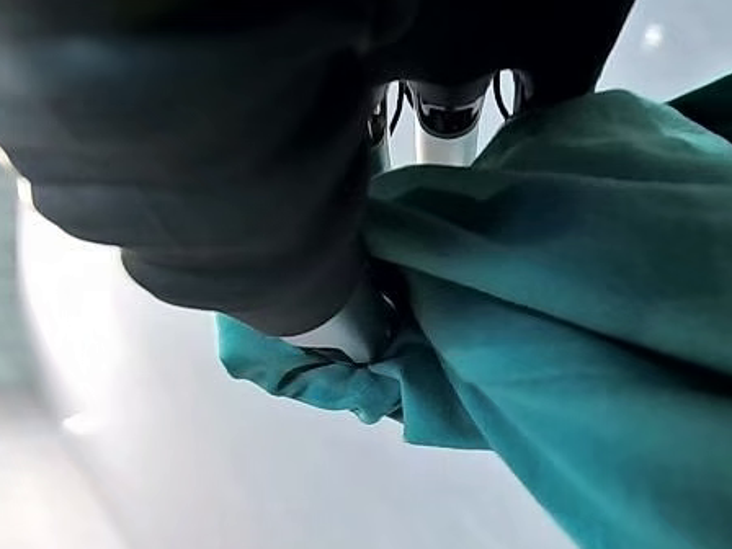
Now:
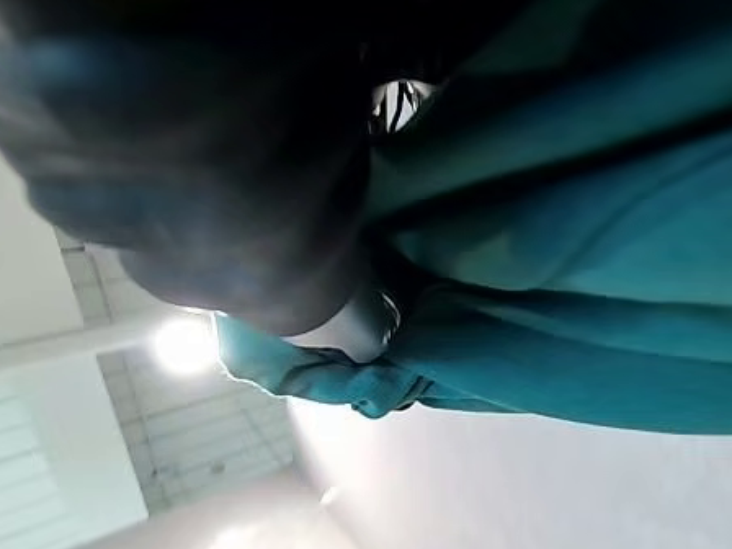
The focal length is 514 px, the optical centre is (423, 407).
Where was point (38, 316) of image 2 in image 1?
out of view
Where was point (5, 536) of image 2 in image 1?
out of view
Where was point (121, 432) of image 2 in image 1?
out of view
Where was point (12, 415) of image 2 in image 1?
out of view
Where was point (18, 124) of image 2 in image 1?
on the gripper
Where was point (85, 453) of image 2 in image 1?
out of view
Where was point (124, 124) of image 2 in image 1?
on the gripper
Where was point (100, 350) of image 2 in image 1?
out of view
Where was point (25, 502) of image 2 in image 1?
out of view
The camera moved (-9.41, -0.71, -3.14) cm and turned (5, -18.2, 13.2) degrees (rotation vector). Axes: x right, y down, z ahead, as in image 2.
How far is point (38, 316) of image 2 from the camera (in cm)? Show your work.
In image 1: out of view, so can't triangulate
Depth by eye ≈ 125.5 cm
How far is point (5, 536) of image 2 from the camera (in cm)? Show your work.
In image 1: out of view, so can't triangulate
Depth by eye ≈ 150.7 cm
